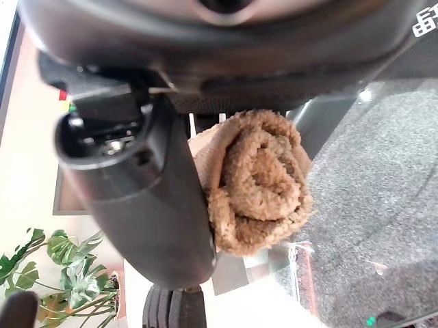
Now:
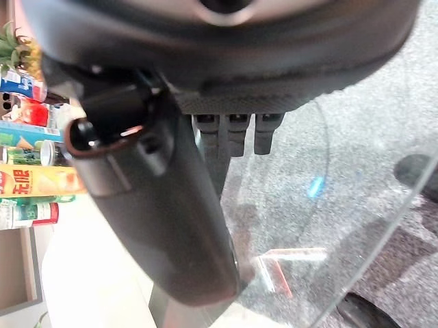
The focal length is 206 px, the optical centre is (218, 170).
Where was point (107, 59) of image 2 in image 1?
on the gripper
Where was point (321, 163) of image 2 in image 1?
[421, 173]
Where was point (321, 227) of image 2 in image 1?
[392, 240]
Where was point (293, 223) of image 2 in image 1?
[359, 226]
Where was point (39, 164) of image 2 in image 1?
hidden
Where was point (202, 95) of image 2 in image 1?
on the gripper
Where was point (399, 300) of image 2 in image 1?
out of view
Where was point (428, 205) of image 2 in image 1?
out of view
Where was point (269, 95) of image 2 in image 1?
on the gripper
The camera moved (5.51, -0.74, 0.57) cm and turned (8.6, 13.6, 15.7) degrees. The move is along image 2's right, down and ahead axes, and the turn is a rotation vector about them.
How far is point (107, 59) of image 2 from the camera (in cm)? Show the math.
Same point in image 1: it moves with the camera, so can't triangulate
Depth by eye ≈ 5.1 cm
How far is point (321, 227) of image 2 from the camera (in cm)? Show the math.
Same point in image 1: (392, 240)
Lens distortion: small
Corrected for the turn = (392, 240) rotated by (-8.6, -13.6, -15.7) degrees = (341, 223)
Shift in x = 341 − 321 = 20 px
Pixels from centre = 341 − 218 = 123 px
Depth = (focal length × move right − pixels from centre × move ahead) / shift = (206 × 5.51 − 123 × 0.57) / 20 = (1135.06 − 70.11) / 20 = 1064.95 / 20 = 53.2 cm
